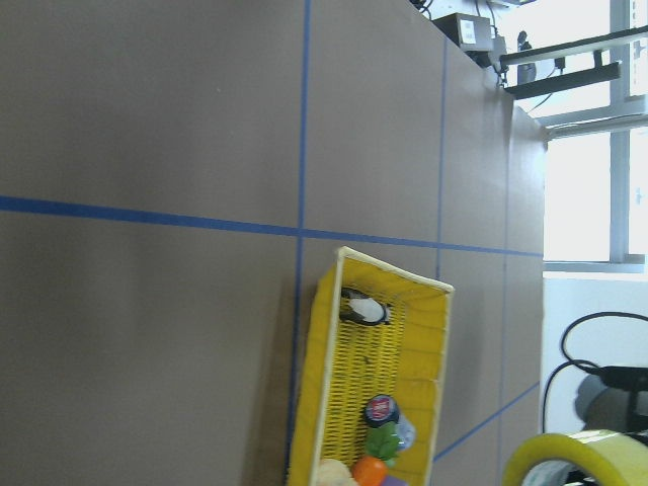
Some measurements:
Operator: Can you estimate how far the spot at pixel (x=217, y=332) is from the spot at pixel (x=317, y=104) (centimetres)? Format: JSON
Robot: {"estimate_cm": 32.2}
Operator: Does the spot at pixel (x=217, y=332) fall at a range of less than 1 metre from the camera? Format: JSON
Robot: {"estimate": true}
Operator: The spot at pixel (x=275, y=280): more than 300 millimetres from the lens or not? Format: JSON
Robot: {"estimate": true}
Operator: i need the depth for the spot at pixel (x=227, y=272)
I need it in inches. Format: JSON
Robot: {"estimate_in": 20.0}
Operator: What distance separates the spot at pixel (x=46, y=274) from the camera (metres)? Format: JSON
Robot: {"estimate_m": 0.357}
